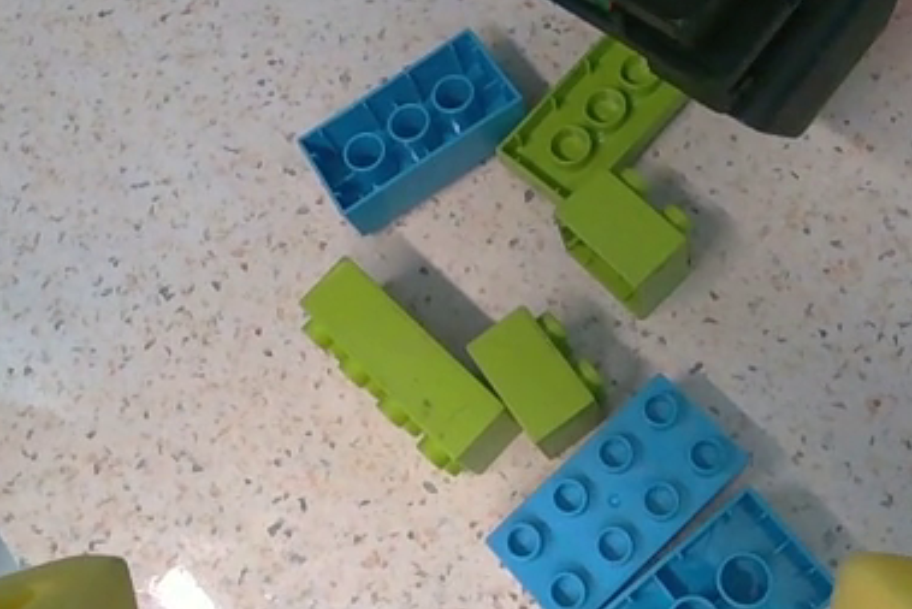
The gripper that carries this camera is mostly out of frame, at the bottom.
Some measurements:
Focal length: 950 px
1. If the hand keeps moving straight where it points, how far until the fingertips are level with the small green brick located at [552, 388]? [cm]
13.1 cm in the pointing direction.
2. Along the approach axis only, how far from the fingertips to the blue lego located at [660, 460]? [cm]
About 12.3 cm along the axis.
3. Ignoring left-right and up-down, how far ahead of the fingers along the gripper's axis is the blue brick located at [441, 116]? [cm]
Roughly 21.2 cm ahead of the tips.
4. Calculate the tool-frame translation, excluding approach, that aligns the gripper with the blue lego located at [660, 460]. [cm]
Move 4.7 cm right and 8.0 cm down.
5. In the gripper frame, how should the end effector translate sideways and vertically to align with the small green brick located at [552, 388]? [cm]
Shift 1.9 cm right and 6.4 cm down.
